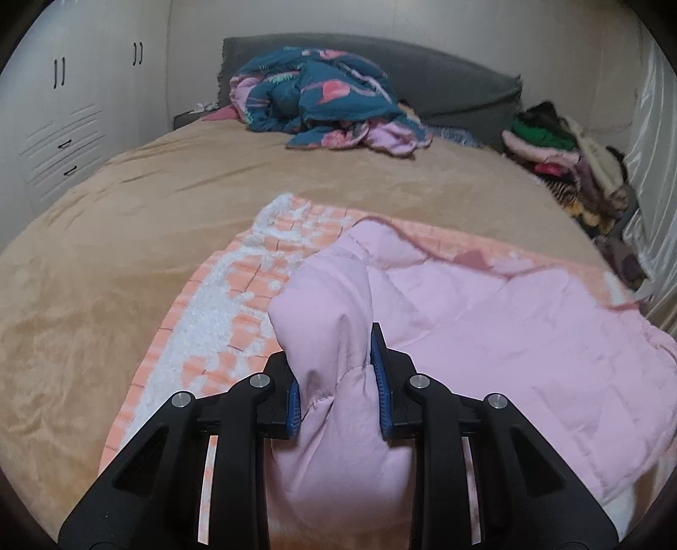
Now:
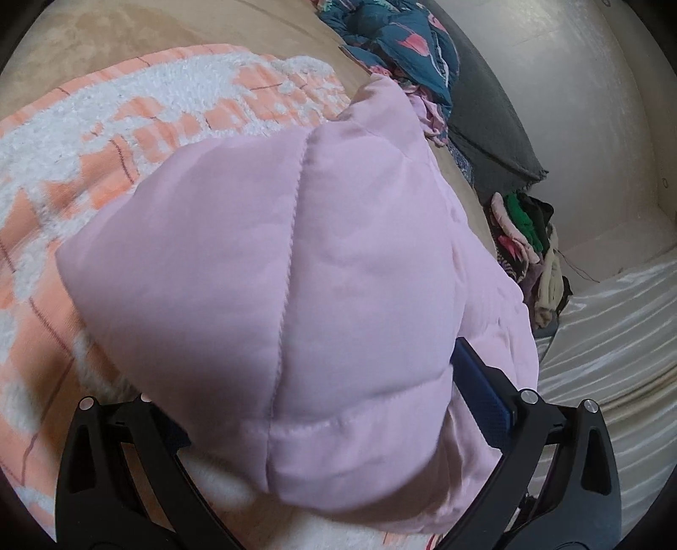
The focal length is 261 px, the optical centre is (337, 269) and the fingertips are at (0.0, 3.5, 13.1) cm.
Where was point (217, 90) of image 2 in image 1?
[225, 315]
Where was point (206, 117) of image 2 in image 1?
[233, 345]
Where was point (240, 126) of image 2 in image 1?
[257, 331]
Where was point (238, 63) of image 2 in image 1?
[222, 275]
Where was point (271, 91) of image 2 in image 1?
[259, 276]
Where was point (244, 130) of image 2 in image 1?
[262, 332]
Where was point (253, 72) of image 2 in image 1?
[236, 272]
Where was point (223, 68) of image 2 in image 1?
[216, 290]
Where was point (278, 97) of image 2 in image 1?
[267, 277]
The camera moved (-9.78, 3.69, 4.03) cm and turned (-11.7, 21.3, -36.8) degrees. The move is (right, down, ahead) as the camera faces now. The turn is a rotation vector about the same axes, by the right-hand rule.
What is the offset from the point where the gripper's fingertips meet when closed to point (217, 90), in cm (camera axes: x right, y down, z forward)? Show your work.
Match in image 1: (225, 315)
Lens distortion: too large to triangulate
Depth ≈ 15.6 cm
Right of the camera ≈ -9.7 cm
Down from the camera ≈ -14.4 cm
Offset = (right, down, depth) − fingertips = (-9.7, -14.4, 15.6) − (0.0, 3.5, 13.1) = (-9.7, -17.9, 2.5) cm
Between the fingers? no
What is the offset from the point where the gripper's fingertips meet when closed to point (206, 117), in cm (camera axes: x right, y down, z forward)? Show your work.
Match in image 1: (233, 345)
Lens distortion: too large to triangulate
Depth ≈ 14.3 cm
Right of the camera ≈ -9.2 cm
Down from the camera ≈ -10.7 cm
Offset = (right, down, depth) − fingertips = (-9.2, -10.7, 14.3) − (0.0, 3.5, 13.1) = (-9.2, -14.2, 1.2) cm
Between the fingers? no
